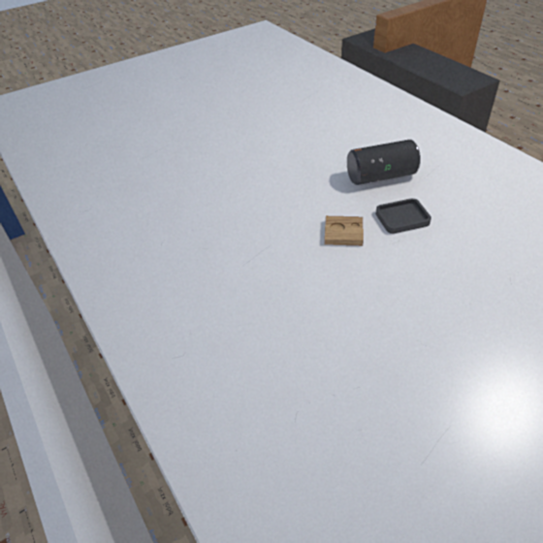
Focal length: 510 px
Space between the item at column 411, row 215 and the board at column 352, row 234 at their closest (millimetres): 29
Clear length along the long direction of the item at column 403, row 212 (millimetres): 70
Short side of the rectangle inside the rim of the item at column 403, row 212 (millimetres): 57
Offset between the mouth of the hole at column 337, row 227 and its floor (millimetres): 4
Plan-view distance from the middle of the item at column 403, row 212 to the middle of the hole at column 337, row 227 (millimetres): 120
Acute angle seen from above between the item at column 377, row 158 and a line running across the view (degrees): 14
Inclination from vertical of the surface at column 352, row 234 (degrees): 90
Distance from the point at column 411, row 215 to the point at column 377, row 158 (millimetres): 122
